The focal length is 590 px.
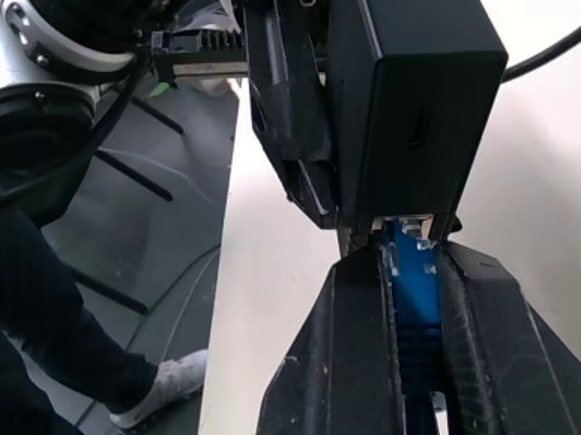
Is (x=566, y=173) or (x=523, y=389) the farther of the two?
(x=566, y=173)

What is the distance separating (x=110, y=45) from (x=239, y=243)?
0.153m

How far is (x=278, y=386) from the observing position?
0.223ft

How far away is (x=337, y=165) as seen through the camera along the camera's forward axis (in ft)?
0.342

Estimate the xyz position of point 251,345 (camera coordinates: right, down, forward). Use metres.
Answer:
(-0.019, 0.066, 0.308)

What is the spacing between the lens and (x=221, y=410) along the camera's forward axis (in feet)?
0.959

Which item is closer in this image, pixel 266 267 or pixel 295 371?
pixel 295 371

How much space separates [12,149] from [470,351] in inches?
9.98

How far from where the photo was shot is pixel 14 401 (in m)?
0.915

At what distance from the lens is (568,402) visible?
0.193 ft

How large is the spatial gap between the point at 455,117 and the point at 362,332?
0.115 ft

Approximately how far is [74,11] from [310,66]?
166 millimetres

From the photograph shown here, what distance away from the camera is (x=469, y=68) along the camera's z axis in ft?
0.253

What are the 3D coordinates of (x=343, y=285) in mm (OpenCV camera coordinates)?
(7, 9, 76)

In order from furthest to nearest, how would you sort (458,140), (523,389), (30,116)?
(30,116), (458,140), (523,389)

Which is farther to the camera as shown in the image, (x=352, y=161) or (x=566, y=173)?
(x=566, y=173)

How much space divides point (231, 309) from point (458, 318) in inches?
10.65

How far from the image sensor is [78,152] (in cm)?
28.9

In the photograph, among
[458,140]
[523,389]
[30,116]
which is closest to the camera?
[523,389]

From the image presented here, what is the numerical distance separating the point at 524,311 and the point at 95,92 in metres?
0.255

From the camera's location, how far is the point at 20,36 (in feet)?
0.844

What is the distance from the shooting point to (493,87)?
0.261ft

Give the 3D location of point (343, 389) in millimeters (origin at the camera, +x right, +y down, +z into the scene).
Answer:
(6, 18, 61)
